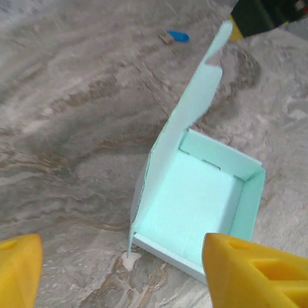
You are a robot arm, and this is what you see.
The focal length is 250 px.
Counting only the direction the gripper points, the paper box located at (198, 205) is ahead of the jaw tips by 18.7 centimeters.
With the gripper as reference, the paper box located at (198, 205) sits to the right.
